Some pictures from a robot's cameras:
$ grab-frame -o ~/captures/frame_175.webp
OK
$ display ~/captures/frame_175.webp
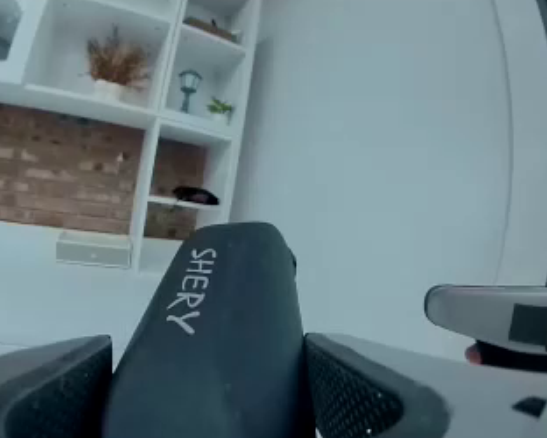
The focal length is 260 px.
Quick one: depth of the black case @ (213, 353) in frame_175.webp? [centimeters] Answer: Roughly 7.2 centimetres
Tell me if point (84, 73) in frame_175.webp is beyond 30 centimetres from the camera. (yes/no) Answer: Yes
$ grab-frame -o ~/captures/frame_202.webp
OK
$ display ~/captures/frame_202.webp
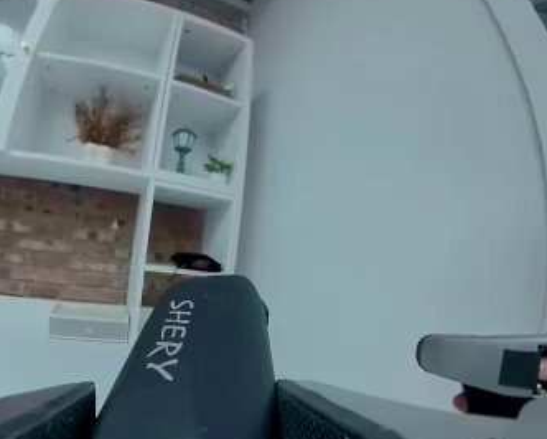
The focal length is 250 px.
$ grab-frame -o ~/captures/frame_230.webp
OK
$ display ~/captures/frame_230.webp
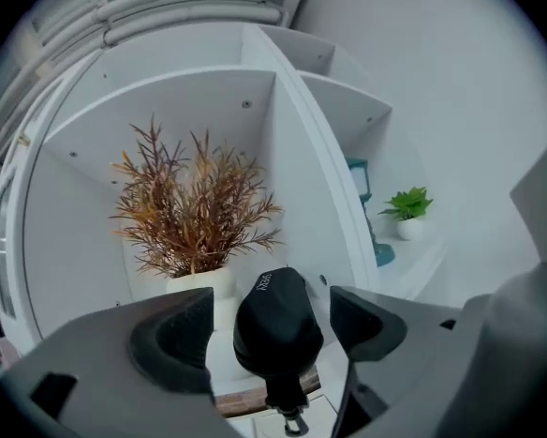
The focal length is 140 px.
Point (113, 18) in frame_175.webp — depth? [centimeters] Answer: Roughly 61.0 centimetres
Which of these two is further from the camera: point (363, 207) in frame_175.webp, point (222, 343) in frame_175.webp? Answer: Point (363, 207) in frame_175.webp
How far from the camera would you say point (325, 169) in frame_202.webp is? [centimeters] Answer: Roughly 84.8 centimetres
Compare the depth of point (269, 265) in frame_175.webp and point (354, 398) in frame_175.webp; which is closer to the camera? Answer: Point (354, 398) in frame_175.webp
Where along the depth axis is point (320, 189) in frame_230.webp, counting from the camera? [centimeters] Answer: Roughly 13.2 centimetres
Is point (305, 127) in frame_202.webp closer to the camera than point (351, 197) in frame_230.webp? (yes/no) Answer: No
